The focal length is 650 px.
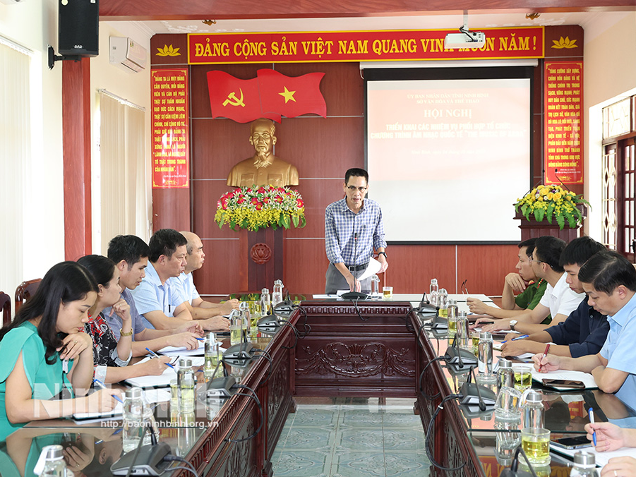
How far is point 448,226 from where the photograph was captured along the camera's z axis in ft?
25.3

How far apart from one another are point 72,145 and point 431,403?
354 cm

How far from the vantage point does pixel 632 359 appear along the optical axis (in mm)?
2109

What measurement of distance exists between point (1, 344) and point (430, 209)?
244 inches

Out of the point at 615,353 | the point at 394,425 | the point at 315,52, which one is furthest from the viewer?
the point at 315,52

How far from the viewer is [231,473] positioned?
2.13m

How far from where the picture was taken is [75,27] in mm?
4866

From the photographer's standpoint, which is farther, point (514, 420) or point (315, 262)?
point (315, 262)

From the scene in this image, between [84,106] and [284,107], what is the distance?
3.01m

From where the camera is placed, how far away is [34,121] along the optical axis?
493cm

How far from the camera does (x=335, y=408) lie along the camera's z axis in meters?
4.45

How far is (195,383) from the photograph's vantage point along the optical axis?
1.99 metres

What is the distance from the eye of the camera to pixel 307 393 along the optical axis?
4.31 meters

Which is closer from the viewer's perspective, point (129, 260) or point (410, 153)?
point (129, 260)

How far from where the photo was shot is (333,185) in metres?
7.85

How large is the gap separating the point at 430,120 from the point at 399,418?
14.3 feet

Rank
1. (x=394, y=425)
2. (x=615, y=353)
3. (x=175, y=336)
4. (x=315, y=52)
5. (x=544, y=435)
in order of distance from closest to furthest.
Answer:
(x=544, y=435) → (x=615, y=353) → (x=175, y=336) → (x=394, y=425) → (x=315, y=52)

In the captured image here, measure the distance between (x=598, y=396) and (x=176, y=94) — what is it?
21.6ft

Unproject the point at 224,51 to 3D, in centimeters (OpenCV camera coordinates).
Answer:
(-109, -220, 769)

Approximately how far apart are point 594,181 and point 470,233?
1.49m

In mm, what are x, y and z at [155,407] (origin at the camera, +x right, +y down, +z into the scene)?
(-472, 491, 1904)

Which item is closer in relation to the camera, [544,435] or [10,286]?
[544,435]

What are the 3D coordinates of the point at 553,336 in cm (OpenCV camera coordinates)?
(116, 49, 323)
